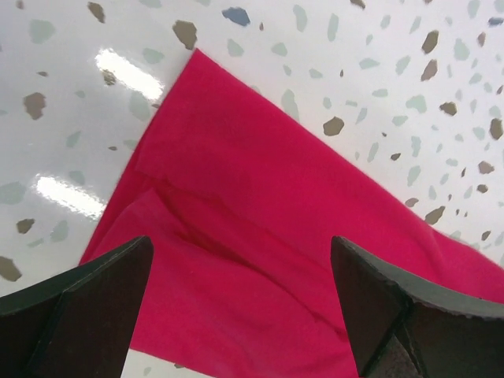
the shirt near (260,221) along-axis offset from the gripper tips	0.066 meters
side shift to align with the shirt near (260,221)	Right by 0.011 meters
